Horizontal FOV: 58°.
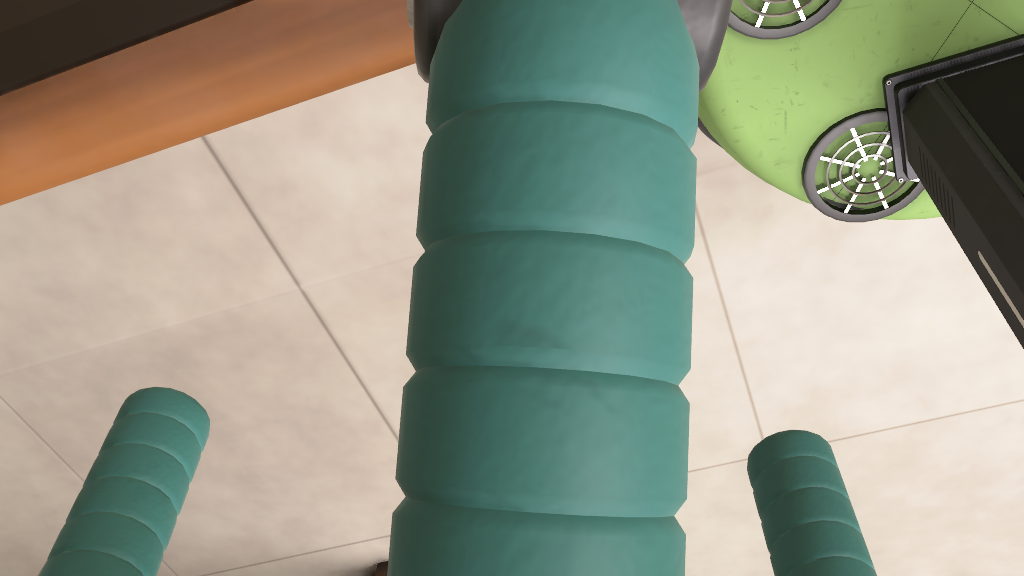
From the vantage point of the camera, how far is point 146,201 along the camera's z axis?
1306 mm

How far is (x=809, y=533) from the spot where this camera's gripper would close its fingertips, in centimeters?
5.7

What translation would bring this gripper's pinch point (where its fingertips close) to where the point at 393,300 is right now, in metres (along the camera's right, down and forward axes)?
(-0.180, 0.019, 1.277)

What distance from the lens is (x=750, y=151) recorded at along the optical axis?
967mm

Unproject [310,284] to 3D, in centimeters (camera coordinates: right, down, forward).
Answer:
(-30.6, -0.5, 139.3)

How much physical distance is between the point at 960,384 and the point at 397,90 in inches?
39.91

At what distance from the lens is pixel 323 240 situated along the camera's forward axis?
1.341m

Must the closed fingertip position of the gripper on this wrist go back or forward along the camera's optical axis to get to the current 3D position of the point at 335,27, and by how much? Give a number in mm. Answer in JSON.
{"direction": "forward", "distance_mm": 180}

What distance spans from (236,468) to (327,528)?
0.223 meters

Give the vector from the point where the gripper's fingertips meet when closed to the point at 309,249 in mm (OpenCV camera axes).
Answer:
(-296, -57, 1221)

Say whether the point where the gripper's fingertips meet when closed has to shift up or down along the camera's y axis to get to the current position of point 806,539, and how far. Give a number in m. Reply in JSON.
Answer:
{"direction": "down", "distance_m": 0.035}

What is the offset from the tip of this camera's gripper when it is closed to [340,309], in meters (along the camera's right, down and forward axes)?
(-0.264, 0.033, 1.291)

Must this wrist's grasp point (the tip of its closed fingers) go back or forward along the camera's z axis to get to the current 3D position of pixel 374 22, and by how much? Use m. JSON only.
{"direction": "forward", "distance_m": 0.179}

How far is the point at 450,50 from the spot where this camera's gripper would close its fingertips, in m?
0.088

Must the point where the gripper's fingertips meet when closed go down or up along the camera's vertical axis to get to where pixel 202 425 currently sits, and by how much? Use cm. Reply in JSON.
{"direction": "down", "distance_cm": 2.1}

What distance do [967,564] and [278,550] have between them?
1348 millimetres

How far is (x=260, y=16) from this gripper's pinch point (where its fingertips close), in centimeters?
21.7

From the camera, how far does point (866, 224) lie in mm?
1301

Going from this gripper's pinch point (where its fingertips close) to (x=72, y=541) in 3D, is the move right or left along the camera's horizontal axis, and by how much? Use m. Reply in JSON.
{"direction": "left", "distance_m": 0.055}

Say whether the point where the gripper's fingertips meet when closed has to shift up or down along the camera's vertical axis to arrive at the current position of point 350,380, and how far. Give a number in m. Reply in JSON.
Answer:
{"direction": "down", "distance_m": 0.152}
